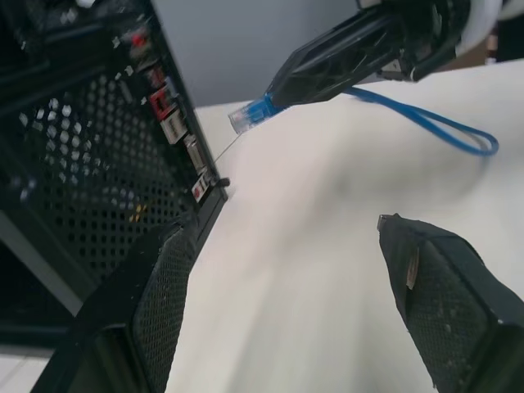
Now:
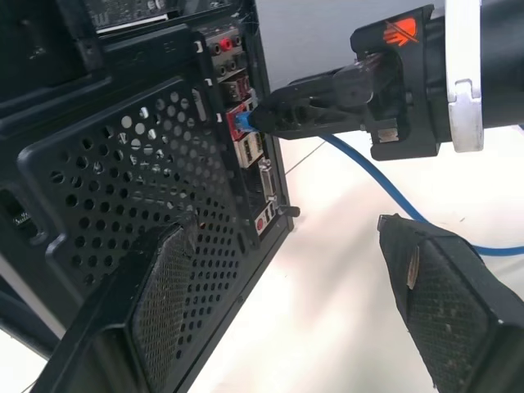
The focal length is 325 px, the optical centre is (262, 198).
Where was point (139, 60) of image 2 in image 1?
[68, 50]
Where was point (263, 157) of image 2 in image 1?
[188, 133]
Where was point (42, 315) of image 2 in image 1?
[24, 254]
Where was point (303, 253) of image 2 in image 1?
[239, 213]
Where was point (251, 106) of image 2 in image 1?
[170, 91]
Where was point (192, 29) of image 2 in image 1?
[107, 28]
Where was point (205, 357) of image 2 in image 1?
hidden
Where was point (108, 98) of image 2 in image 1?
[49, 79]
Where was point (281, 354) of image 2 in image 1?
[234, 286]
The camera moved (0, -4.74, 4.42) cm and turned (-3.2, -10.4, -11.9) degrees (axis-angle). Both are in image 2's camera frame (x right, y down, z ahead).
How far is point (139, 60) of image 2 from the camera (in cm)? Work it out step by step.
Match in image 1: (68, 50)
Lens distortion: small
Without the rotation = (68, 50) rotated by (3.2, 10.4, 11.9) degrees = (170, 11)
Shift in y = 11 − 60 = -49 px
Pixels from centre = 11 − 198 = -187 px
Depth = (focal length × move down − pixels from centre × move ahead) / shift = (325 × (-4.74) − (-187) × 4.42) / (-49) = (-1540.5 − (-826.54)) / (-49) = -713.96 / (-49) = 14.6 cm
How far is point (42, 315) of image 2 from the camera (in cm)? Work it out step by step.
Match in image 1: (24, 254)
Lens distortion: small
Without the rotation = (24, 254) rotated by (3.2, 10.4, 11.9) degrees = (101, 192)
Shift in y = 192 − 315 = -123 px
Pixels from centre = 192 − 198 = -6 px
Depth = (focal length × move down − pixels from centre × move ahead) / shift = (325 × (-4.74) − (-6) × 4.42) / (-123) = (-1540.5 − (-26.52)) / (-123) = -1513.98 / (-123) = 12.3 cm
